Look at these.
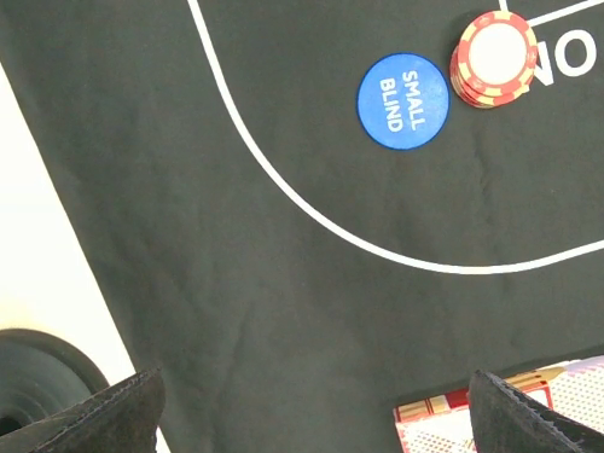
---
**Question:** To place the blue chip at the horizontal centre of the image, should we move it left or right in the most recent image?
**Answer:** left

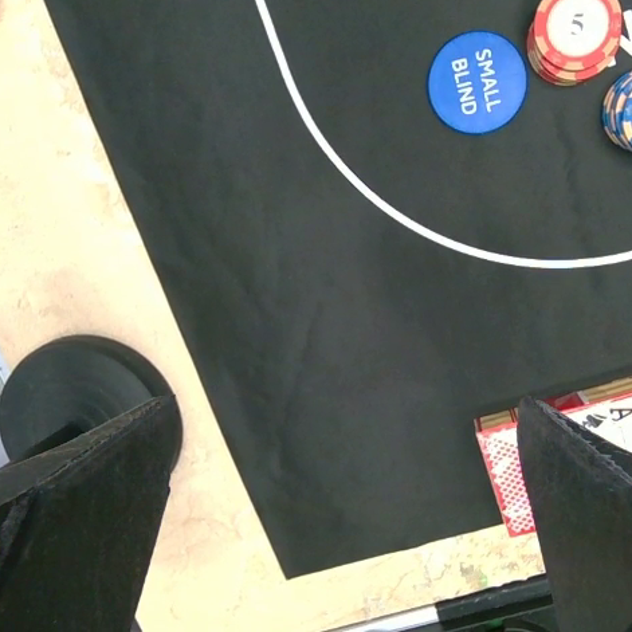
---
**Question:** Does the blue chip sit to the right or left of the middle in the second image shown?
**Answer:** right

